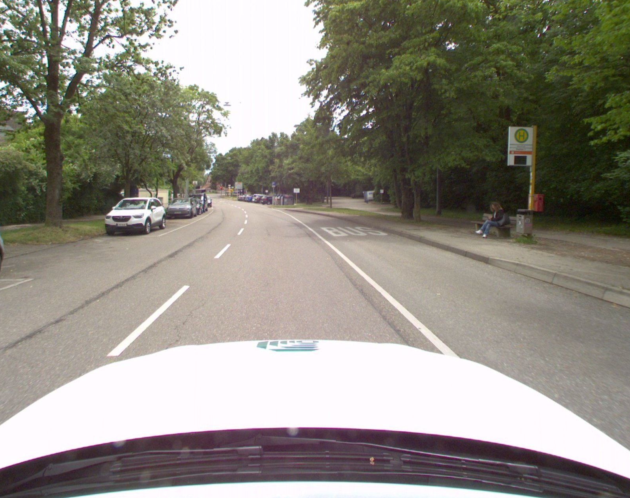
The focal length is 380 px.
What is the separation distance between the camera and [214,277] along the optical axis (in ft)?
24.1

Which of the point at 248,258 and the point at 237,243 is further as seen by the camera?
the point at 237,243

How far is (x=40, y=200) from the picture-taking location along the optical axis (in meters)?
18.6

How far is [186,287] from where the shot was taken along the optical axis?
21.5 feet

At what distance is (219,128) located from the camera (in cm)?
3714

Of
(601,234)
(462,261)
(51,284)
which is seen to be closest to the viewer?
(51,284)

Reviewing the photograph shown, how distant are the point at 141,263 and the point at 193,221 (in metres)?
15.0

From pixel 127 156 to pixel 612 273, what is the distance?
2231 cm

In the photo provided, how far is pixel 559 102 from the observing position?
18.7 meters

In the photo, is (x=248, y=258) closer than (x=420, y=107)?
Yes

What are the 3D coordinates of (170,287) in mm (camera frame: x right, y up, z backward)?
(-2473, -644, -6474)

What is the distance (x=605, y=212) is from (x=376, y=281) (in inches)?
764

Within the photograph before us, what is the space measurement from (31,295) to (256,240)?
7.98 metres

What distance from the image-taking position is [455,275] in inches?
298

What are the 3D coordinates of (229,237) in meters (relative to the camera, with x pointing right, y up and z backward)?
(-3.31, 0.44, -14.44)

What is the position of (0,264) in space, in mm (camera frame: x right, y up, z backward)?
(-6183, -312, -7100)

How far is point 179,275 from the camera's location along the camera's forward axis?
7.61 meters

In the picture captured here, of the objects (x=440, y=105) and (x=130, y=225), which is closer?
(x=130, y=225)

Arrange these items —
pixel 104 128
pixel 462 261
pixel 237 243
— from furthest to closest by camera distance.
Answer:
pixel 104 128, pixel 237 243, pixel 462 261

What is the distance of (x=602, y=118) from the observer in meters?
8.05

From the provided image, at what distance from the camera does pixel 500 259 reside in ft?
28.1

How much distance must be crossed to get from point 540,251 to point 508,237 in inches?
135

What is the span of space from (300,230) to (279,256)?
7468 millimetres
